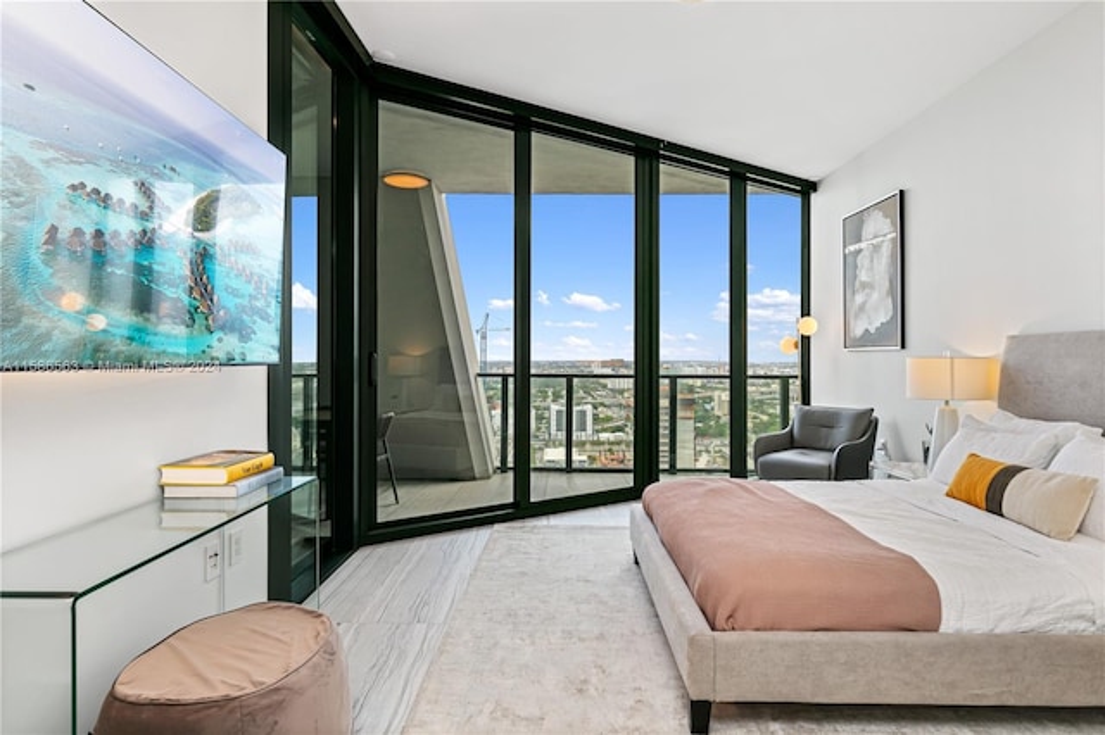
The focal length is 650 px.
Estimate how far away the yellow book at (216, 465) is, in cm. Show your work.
Endpoints: (159, 470), (274, 465)
Actual span ≈ 35.1 cm
Apparent span = √((274 - 159)² + (470 - 465)²) = 115 px
Depth = focal length × actual span / apparent span = 650 × 35.1 / 115 = 198.4 cm
